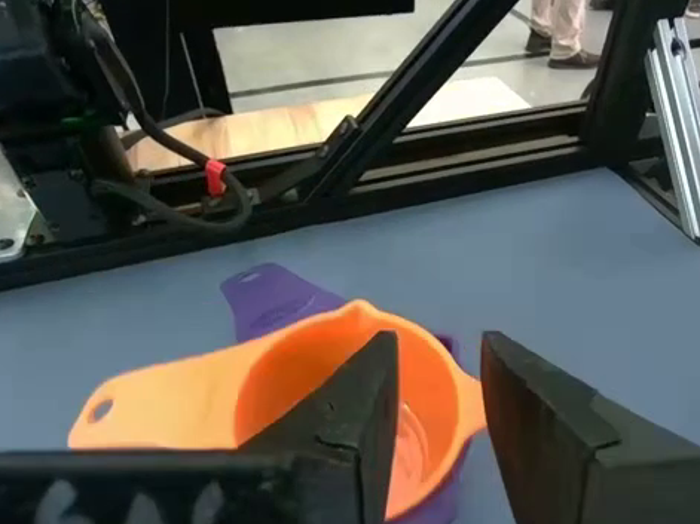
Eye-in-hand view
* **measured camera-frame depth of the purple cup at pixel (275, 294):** 27.4 centimetres
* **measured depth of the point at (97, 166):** 27.3 centimetres
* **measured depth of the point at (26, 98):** 22.6 centimetres
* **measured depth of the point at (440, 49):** 26.4 centimetres
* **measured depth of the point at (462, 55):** 26.7 centimetres
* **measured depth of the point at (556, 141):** 35.6 centimetres
